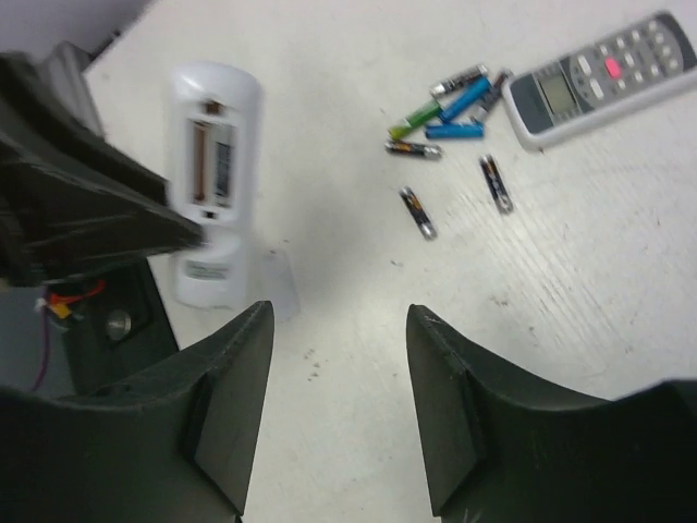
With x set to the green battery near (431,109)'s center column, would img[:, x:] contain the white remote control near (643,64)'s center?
yes
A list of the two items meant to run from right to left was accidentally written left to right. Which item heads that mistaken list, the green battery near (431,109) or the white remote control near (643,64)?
the green battery
